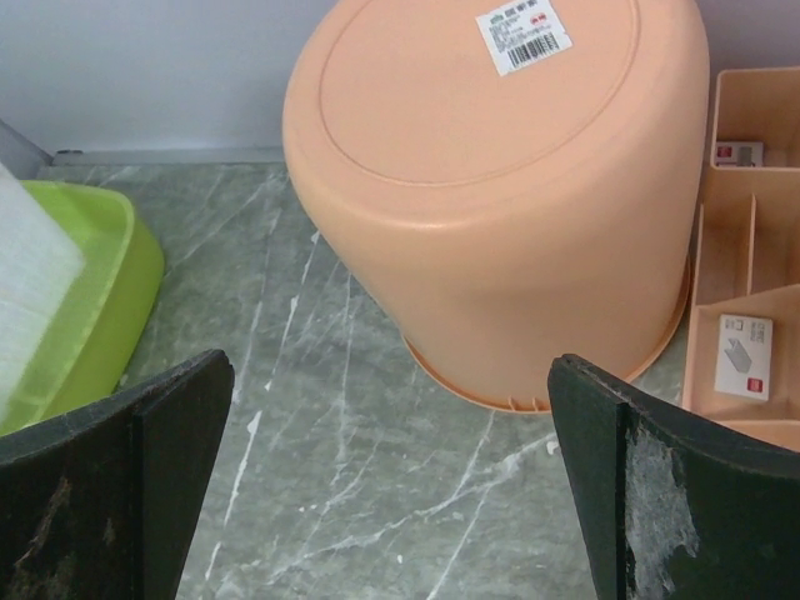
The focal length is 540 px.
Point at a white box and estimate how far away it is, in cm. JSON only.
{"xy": [744, 346], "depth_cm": 34.8}
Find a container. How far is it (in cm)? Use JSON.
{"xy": [494, 149], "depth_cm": 22.2}
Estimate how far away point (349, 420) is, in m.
0.464
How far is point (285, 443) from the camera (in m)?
0.475
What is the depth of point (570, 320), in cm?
27.9
